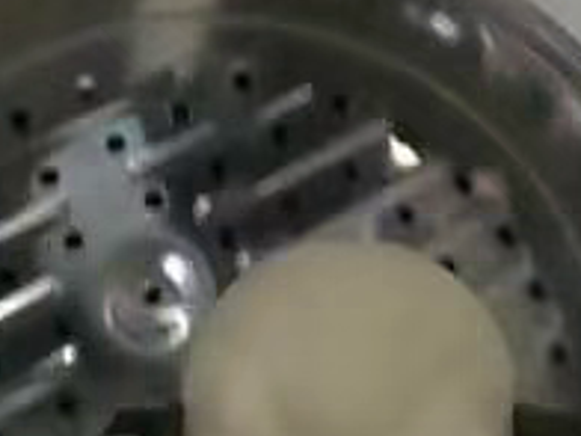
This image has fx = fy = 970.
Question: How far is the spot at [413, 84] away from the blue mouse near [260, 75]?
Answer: Not in the image

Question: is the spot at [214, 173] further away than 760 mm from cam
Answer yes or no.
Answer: No

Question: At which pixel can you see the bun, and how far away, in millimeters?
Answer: [342, 381], 210 mm

